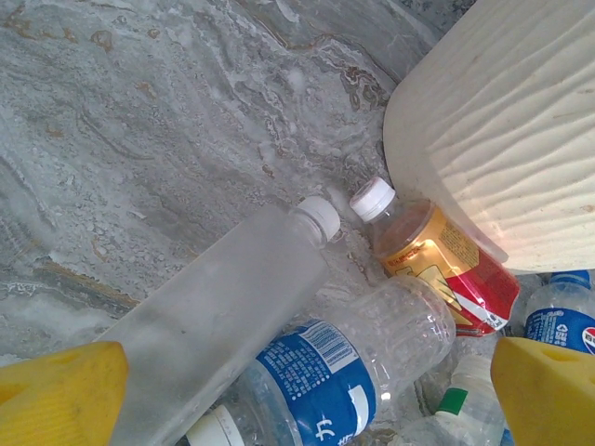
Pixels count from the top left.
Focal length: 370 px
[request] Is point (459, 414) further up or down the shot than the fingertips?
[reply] down
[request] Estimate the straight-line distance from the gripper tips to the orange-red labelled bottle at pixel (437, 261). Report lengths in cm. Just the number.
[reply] 17.2
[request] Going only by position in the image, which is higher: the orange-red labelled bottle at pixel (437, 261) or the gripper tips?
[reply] the orange-red labelled bottle at pixel (437, 261)
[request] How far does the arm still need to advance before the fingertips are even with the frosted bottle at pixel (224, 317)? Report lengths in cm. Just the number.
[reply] 6.4
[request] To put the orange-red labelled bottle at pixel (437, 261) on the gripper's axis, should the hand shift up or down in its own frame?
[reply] down
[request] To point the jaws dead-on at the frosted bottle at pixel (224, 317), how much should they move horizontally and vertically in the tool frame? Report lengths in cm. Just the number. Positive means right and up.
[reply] (-3.8, -4.0)
